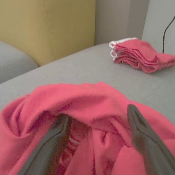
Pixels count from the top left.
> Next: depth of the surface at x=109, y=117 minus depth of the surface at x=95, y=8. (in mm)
about -588 millimeters
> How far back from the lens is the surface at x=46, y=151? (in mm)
about 68 millimeters
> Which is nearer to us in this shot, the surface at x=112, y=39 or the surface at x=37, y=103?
the surface at x=37, y=103
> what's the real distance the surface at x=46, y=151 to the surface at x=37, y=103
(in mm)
about 40 millimeters
